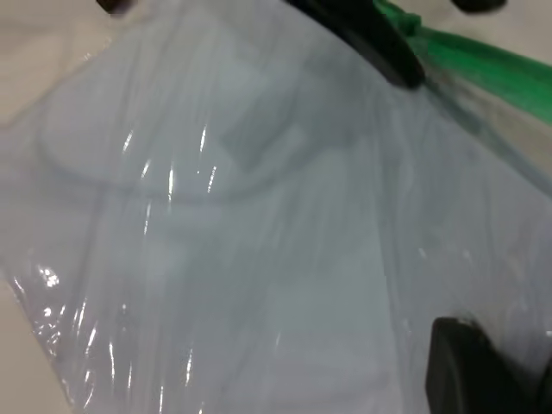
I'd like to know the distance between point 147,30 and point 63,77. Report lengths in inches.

2.3 in

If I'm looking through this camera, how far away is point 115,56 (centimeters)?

31.4 cm

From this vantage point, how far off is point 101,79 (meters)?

0.311 m

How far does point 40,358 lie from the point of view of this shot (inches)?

10.2 in

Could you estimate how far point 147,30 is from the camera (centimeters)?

31.4 cm

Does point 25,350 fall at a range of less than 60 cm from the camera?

Yes

